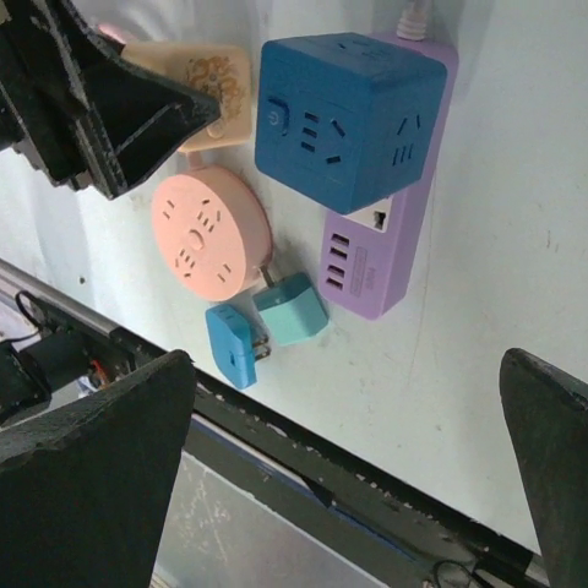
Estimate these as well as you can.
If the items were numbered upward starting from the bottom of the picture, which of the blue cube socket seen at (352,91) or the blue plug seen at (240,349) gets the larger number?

the blue cube socket

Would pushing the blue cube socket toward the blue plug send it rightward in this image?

no

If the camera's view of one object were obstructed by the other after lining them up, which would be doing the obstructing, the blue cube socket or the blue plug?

the blue cube socket

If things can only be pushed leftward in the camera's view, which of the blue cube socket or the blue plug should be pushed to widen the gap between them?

the blue plug

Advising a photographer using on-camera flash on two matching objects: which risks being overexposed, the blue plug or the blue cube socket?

the blue cube socket

